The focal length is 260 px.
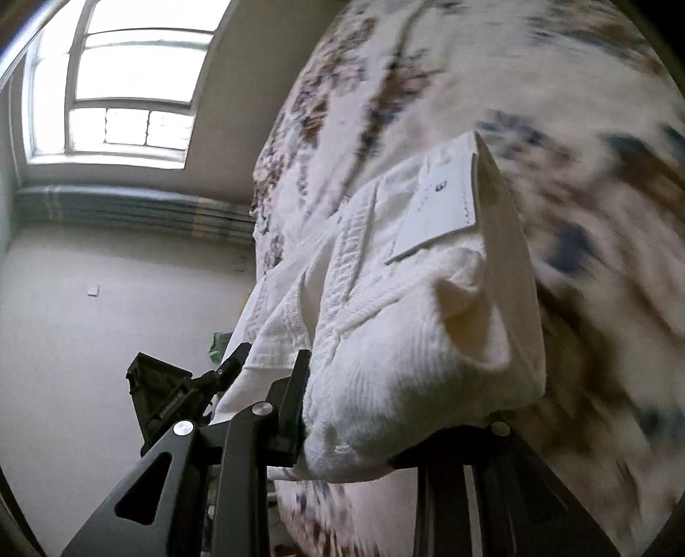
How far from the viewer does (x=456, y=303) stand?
0.067 meters

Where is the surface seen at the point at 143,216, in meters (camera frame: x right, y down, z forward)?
(-1.428, -0.527, 1.456)

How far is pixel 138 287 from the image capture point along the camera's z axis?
1.479 meters

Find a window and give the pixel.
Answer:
[124, 82]

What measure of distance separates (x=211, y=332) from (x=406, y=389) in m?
1.852

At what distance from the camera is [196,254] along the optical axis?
1.806 meters

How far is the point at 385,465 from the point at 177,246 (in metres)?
2.125

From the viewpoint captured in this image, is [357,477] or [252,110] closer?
[357,477]

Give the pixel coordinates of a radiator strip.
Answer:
(128, 209)

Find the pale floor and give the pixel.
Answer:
[85,335]

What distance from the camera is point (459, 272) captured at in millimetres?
74

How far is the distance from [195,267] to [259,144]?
1.093 meters

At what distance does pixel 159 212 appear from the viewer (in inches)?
58.38

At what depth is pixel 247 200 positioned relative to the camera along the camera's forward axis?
157.8 centimetres

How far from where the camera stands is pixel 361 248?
12.9 centimetres

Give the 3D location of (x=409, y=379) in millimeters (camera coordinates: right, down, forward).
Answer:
(17, 22, 61)

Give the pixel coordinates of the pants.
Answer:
(411, 325)

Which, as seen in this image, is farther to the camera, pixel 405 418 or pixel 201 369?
pixel 201 369

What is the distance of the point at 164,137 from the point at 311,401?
1.929m

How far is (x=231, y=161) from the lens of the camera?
130.1 cm

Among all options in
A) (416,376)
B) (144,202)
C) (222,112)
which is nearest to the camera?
(416,376)
